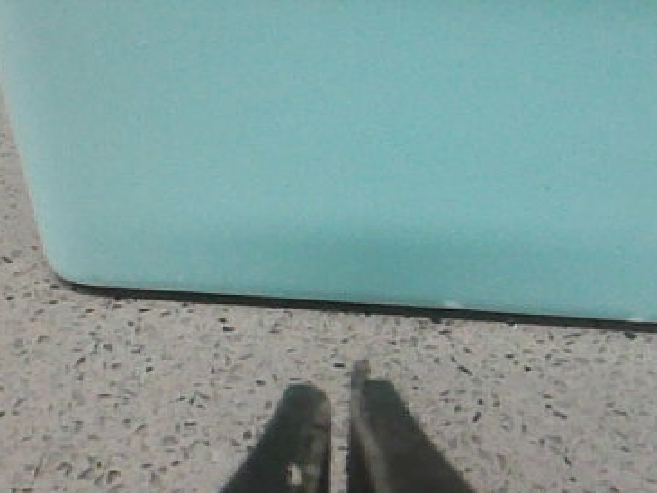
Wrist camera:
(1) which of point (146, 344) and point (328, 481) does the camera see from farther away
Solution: Point (146, 344).
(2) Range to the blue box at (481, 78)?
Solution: 0.16 m.
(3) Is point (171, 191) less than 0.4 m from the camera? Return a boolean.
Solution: True
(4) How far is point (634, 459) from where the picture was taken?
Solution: 0.18 m.
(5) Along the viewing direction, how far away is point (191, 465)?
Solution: 0.17 m.
